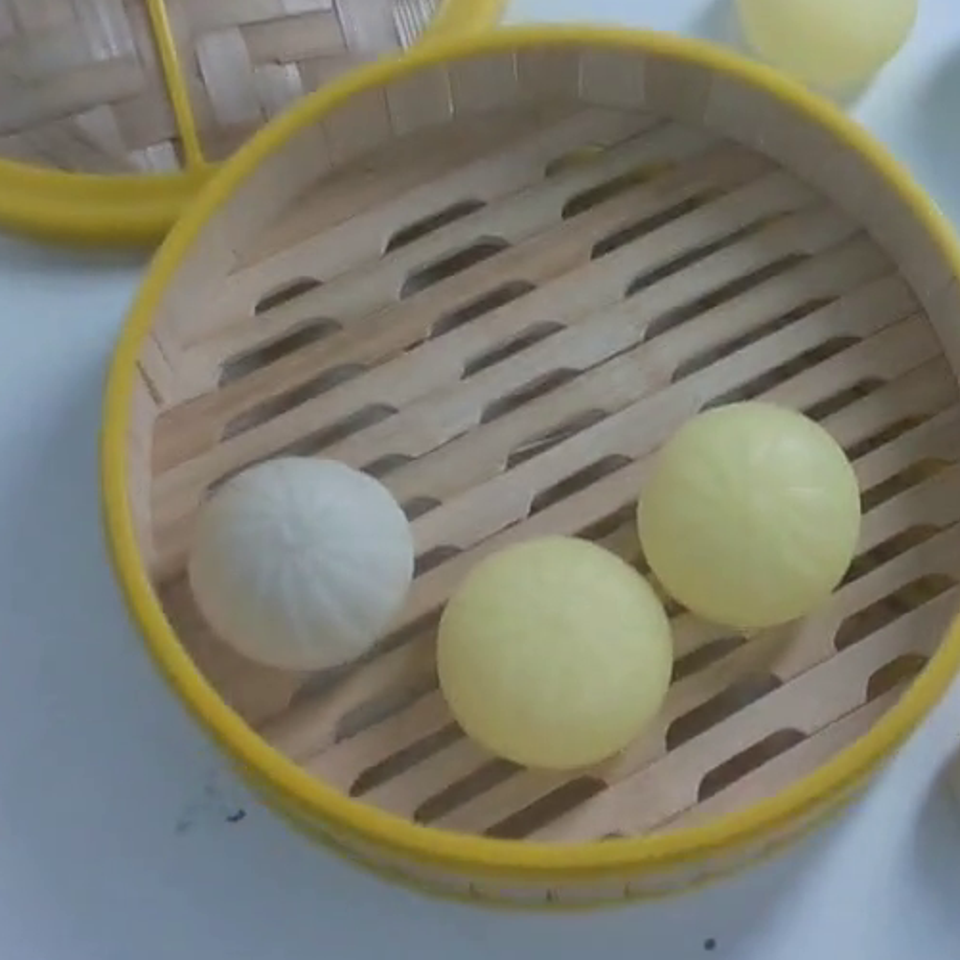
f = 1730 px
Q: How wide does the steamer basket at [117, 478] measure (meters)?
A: 0.218 meters.
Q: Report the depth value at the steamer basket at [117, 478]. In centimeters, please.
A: 39.9 centimeters.
